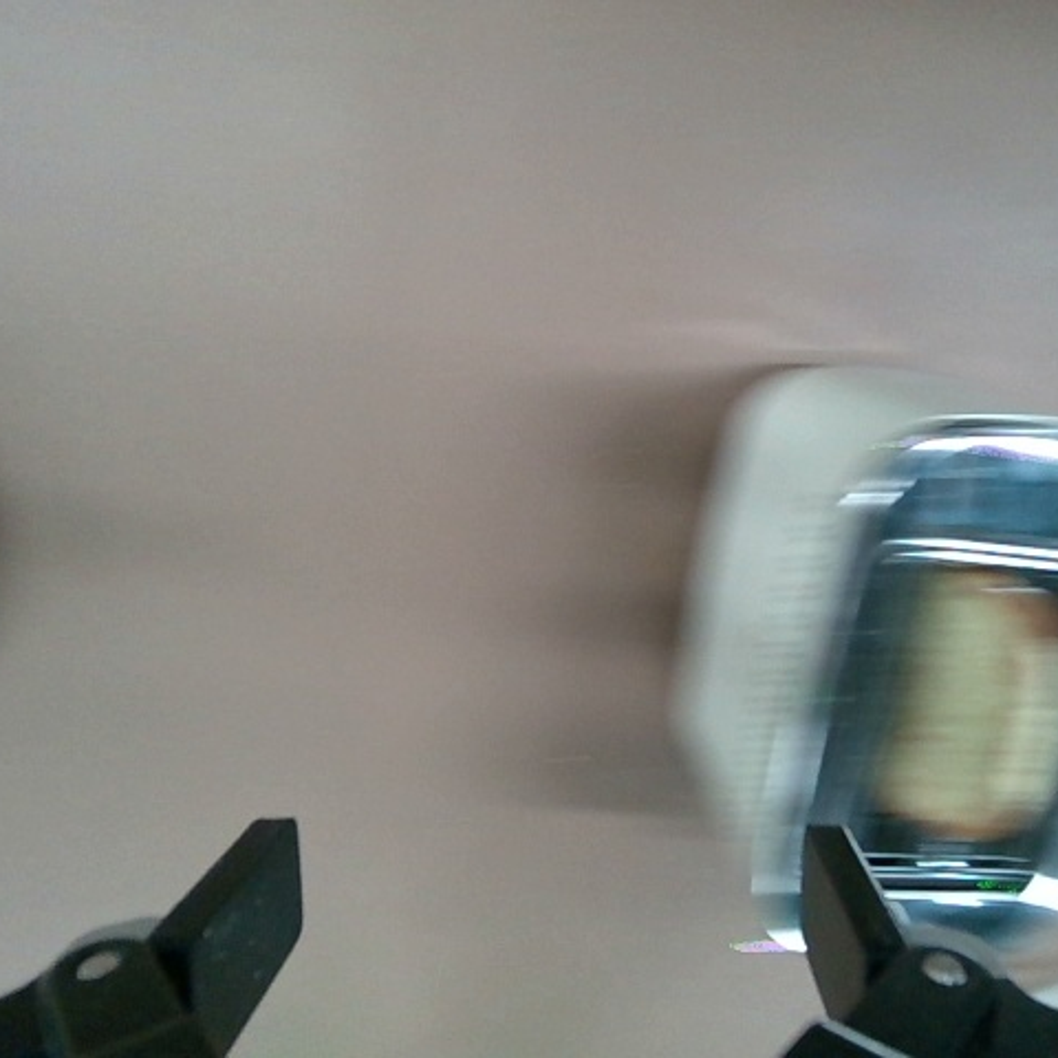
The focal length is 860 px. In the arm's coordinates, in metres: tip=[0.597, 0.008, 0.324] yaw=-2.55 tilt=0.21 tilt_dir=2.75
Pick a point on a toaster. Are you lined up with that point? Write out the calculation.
Toaster: at (787, 598)
Spot straight below the gripper: (522, 475)
Gap right in the picture ≈ 0.115 m
Gap up in the picture ≈ -0.034 m
Picture right, in the arm's axes = (cos(yaw), sin(yaw)) = (cos(-2.55), sin(-2.55)) = (-0.830, -0.558)
Picture up, in the arm's axes = (-sin(yaw), cos(yaw)) = (0.558, -0.830)
Move = gap right · picture right + gap up · picture up = 0.115 · (-0.830, -0.558) + (-0.034) · (0.558, -0.830) = (-0.114, -0.036) m
New position = tip + move = (0.597, 0.008) + (-0.114, -0.036) = (0.483, -0.028) m
Length of the move = √((-0.114)² + (-0.036)²) = 0.120 m
Lined up (within 0.02 m)? 0.120 ≥ 0.02, so no
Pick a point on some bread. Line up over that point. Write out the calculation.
Bread: at (979, 713)
Spot straight below the gripper: (522, 475)
Gap right in the picture ≈ 0.183 m
Gap up in the picture ≈ -0.071 m
Picture right, in the arm's axes = (cos(yaw), sin(yaw)) = (cos(-2.55), sin(-2.55)) = (-0.830, -0.558)
Picture up, in the arm's axes = (-sin(yaw), cos(yaw)) = (0.558, -0.830)
Move = gap right · picture right + gap up · picture up = 0.183 · (-0.830, -0.558) + (-0.071) · (0.558, -0.830) = (-0.192, -0.043) m
New position = tip + move = (0.597, 0.008) + (-0.192, -0.043) = (0.405, -0.035) m
Length of the move = √((-0.192)² + (-0.043)²) = 0.197 m
Lined up before moving (within 0.02 m)? 0.197 ≥ 0.02, so no
